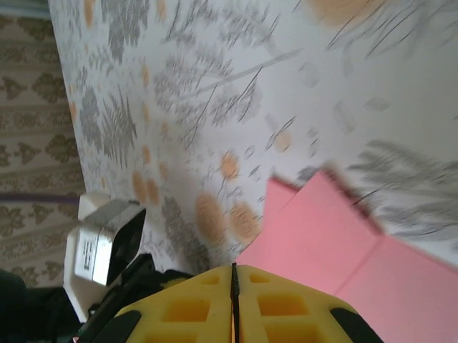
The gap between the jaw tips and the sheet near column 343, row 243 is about 57 mm.
